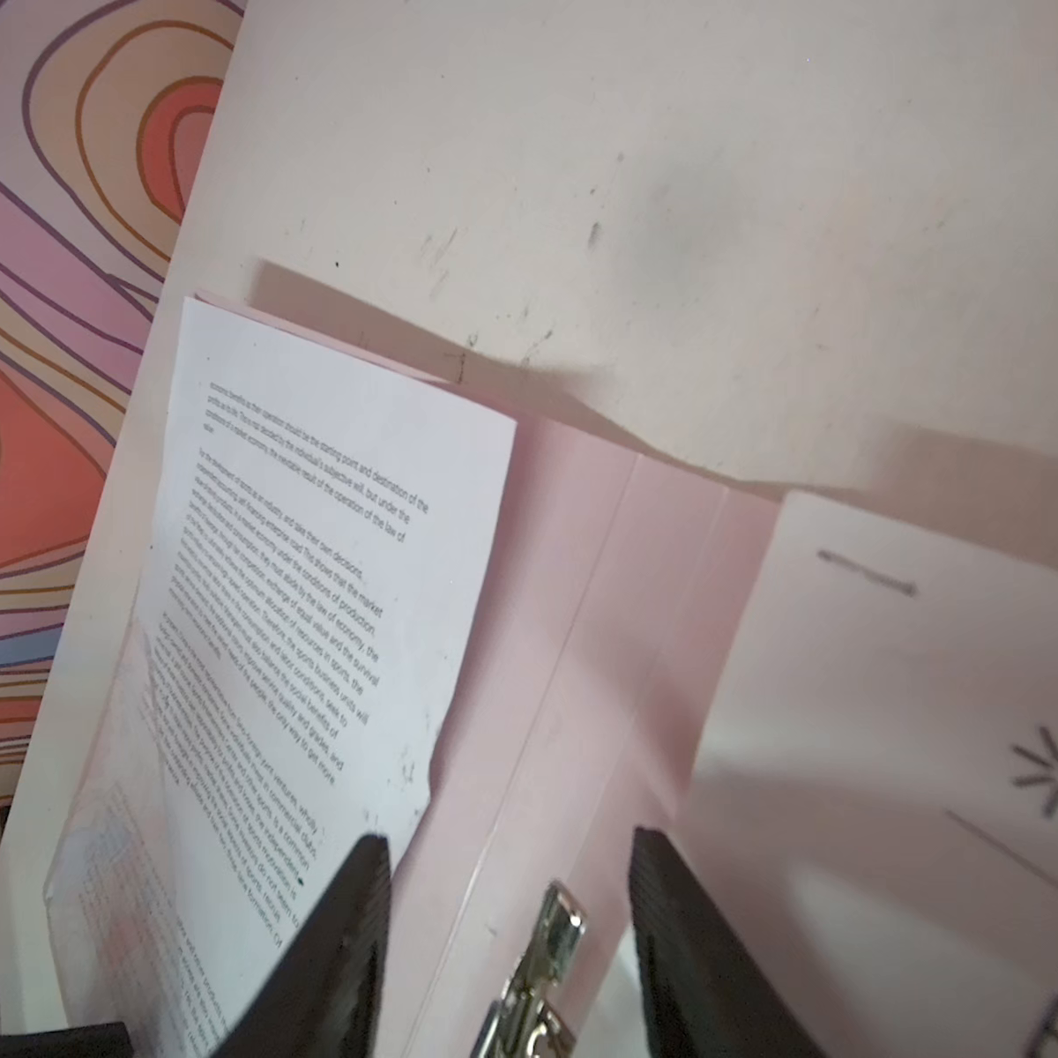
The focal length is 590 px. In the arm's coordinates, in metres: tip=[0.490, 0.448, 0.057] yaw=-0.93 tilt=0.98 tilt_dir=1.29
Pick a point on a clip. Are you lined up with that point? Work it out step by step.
Clip: at (554, 925)
Where the gripper would land if lowered straight down: (614, 829)
Gap right in the picture ~ -0.017 m
Gap up in the picture ~ -0.020 m
Picture right, in the arm's axes = (cos(yaw), sin(yaw)) = (cos(-0.93), sin(-0.93)) = (0.598, -0.802)
Picture up, in the arm's axes = (-sin(yaw), cos(yaw)) = (0.802, 0.598)
Move = gap right * picture right + gap up * picture up = -0.017 * (0.598, -0.802) + (-0.020) * (0.802, 0.598) = (-0.026, 0.002) m
Target = tip + move = (0.490, 0.448) + (-0.026, 0.002) = (0.464, 0.450) m
Distance to move = sqrt((-0.026)**2 + 0.002**2) = 0.026 m
Lined up (within 0.02 m)? 0.026 >= 0.02, so no
